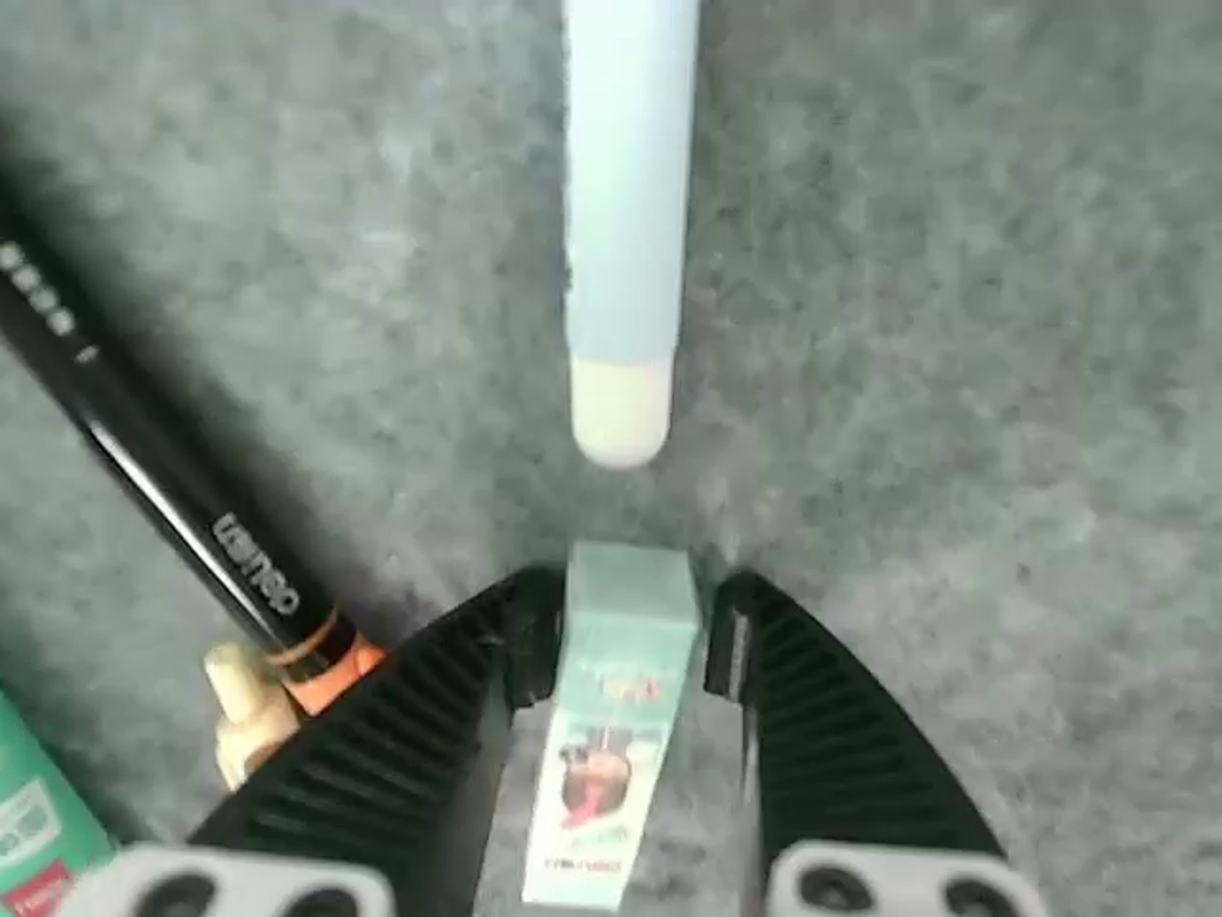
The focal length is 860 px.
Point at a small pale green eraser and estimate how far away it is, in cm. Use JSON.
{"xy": [613, 736], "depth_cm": 11.2}
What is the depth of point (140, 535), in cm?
11.4
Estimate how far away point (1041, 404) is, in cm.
10.6
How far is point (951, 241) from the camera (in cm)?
9.6
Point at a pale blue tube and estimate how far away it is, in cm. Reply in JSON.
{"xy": [625, 230], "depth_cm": 8.5}
